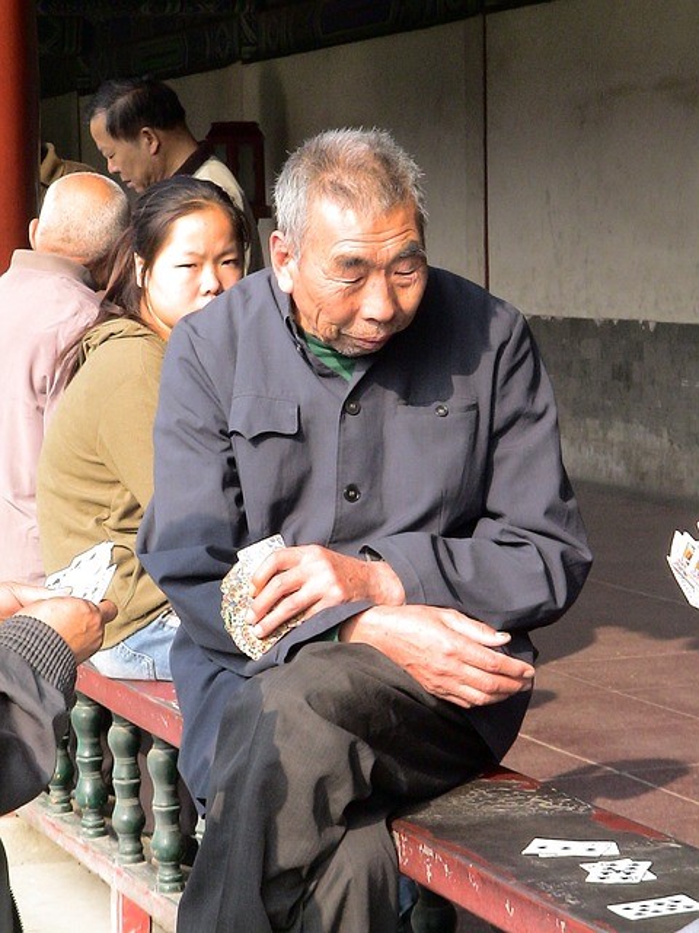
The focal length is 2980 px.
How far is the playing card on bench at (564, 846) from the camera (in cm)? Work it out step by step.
Edges: (523, 850), (619, 850)
Actual size ≈ 13.6 cm
Size in the image = 619 - 523 = 96 px
Depth = focal length × actual size / size in the image = 2980 × 13.6 / 96 = 422.2 cm
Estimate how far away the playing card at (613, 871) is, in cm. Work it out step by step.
Edges: (585, 879), (656, 876)
Actual size ≈ 9.6 cm
Size in the image = √((656 - 585)² + (879 - 876)²) = 71 px
Depth = focal length × actual size / size in the image = 2980 × 9.6 / 71 = 402.9 cm
